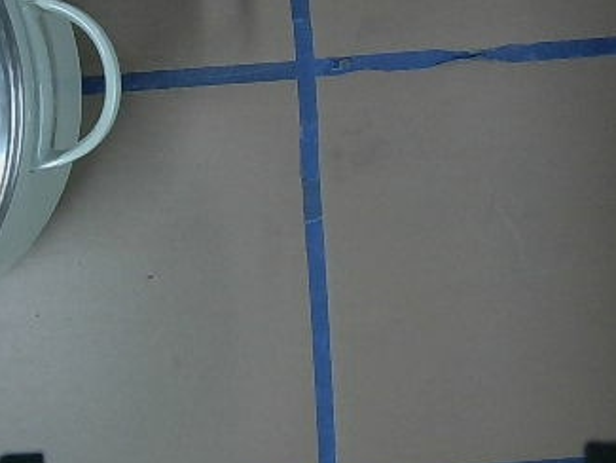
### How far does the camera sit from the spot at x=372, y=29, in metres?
0.468 meters

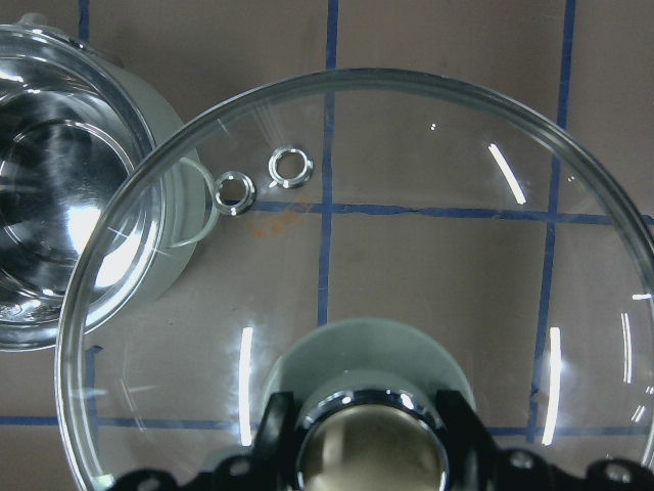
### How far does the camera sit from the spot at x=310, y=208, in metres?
0.483 meters

